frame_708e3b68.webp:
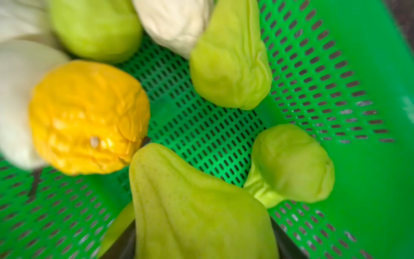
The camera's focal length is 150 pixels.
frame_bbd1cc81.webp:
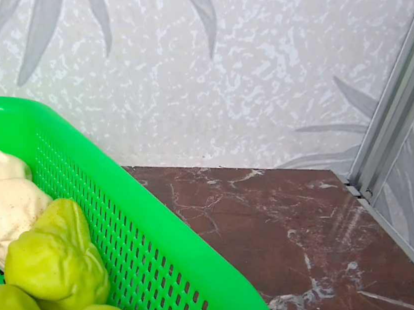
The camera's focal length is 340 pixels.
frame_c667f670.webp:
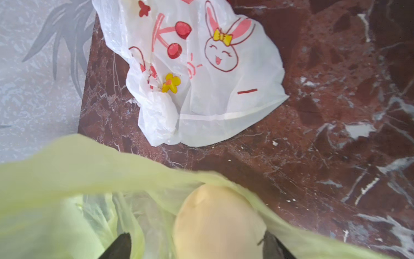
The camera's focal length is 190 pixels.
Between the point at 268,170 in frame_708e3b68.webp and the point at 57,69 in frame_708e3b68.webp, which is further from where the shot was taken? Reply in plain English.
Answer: The point at 268,170 in frame_708e3b68.webp.
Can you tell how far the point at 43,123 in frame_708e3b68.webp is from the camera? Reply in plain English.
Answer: Close to 3.1 inches.
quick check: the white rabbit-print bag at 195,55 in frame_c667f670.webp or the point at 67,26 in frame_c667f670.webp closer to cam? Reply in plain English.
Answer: Going with the white rabbit-print bag at 195,55 in frame_c667f670.webp.
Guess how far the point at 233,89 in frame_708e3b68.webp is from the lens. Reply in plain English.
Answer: It's roughly 4.4 inches from the lens.
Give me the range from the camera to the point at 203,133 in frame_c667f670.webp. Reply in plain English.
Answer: Roughly 10.3 inches from the viewpoint.
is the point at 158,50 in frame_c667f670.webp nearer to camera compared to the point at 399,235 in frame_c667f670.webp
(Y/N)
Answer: N
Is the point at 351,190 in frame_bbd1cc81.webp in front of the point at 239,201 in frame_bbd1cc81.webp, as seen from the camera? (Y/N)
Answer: N
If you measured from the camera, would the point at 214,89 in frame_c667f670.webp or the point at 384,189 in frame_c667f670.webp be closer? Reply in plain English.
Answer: Looks like the point at 384,189 in frame_c667f670.webp.
